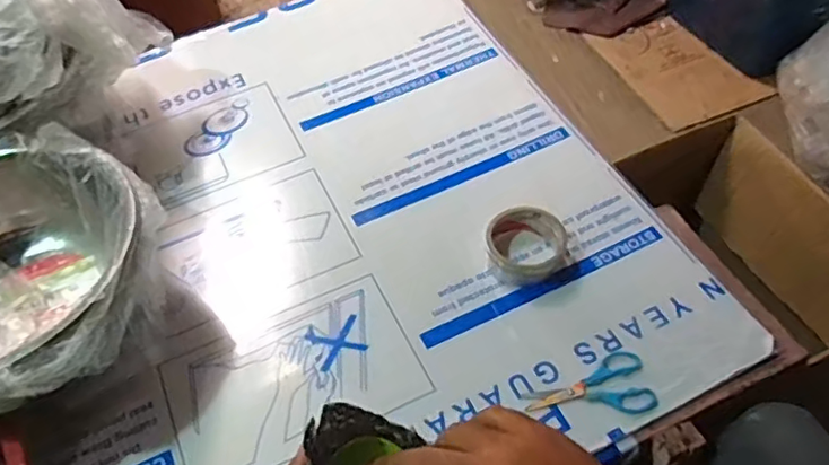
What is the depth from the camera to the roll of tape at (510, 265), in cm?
72.8
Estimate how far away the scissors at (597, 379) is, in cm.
64.0
